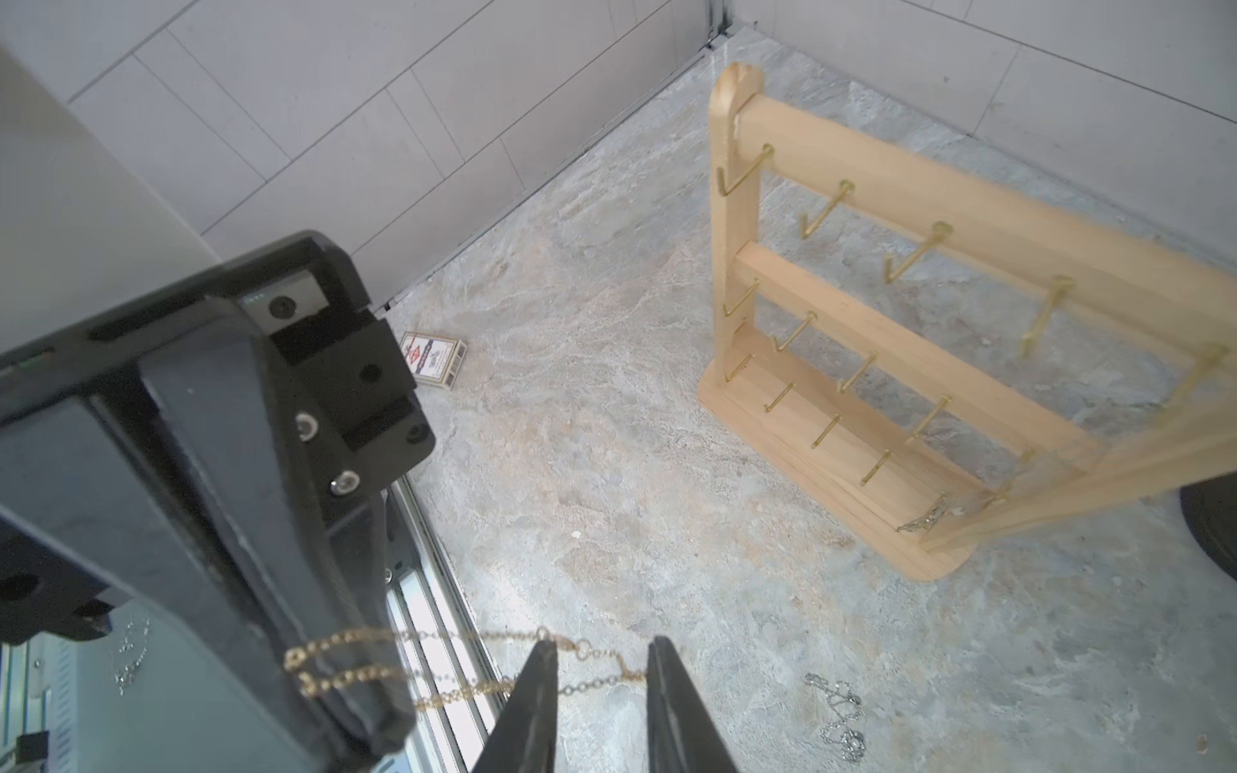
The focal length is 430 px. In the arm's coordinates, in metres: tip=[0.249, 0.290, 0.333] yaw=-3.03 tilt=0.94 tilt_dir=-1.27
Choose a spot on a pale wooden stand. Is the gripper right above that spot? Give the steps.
Pale wooden stand: pixel (873, 455)
Where the gripper would land: (695, 641)
Error right in the picture ≈ 0.144 m
Error up in the picture ≈ 0.116 m
Picture right, in the arm's axes = (cos(yaw), sin(yaw)) = (cos(-3.03), sin(-3.03)) = (-0.994, -0.111)
Picture up, in the arm's axes = (-sin(yaw), cos(yaw)) = (0.111, -0.994)
Move = error right × picture right + error up × picture up = 0.144 × (-0.994, -0.111) + 0.116 × (0.111, -0.994) = (-0.130, -0.131) m
Target = tip + move = (0.249, 0.290) + (-0.130, -0.131) = (0.119, 0.159) m
Length of the move = √((-0.130)² + (-0.131)²) = 0.185 m
Lined up (within 0.02 m)? 0.185 ≥ 0.02, so no
